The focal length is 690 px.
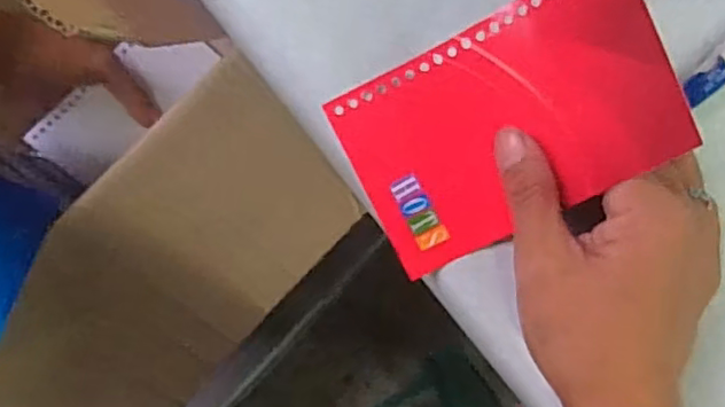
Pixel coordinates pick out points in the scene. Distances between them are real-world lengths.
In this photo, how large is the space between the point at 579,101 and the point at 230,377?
72.6 centimetres

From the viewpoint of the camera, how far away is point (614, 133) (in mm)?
238

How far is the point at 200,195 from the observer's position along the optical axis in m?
0.434

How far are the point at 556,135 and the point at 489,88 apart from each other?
0.107ft

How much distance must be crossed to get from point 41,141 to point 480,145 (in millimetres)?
345

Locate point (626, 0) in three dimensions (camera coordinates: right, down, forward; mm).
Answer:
(91, -69, 227)

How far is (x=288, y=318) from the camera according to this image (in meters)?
0.887

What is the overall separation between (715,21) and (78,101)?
406mm

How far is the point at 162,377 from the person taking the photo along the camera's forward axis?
0.451 metres

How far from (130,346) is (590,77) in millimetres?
323

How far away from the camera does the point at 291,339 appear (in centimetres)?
89.0

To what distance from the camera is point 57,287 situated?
403mm

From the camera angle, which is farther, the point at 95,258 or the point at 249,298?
the point at 249,298

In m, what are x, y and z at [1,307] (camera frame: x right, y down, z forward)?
(-0.187, 0.055, 0.390)

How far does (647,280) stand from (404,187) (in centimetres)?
10.0

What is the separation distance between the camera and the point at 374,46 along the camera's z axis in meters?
0.280

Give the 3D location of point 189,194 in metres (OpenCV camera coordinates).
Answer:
(-0.100, -0.005, 0.431)

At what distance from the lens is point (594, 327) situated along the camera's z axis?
22.9cm

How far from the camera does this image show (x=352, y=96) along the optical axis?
10.95 inches
